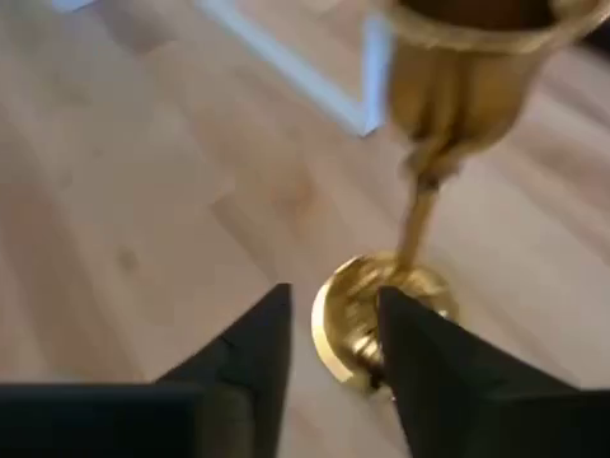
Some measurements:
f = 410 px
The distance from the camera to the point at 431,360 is 3 in.
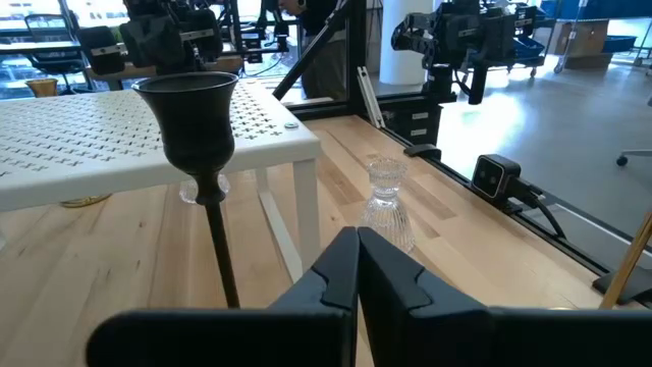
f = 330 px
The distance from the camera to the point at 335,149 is 26 in.
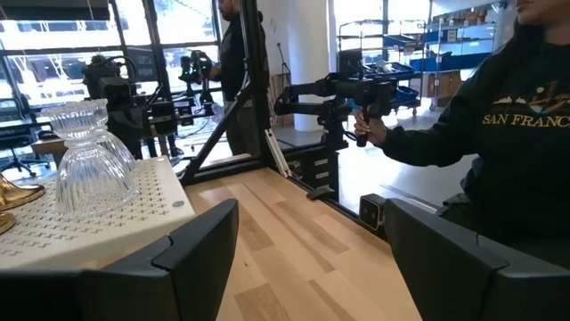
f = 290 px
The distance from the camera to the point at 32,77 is 137 in.
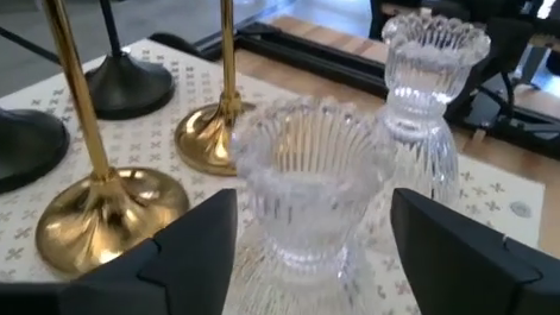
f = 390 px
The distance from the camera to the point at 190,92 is 11 in.
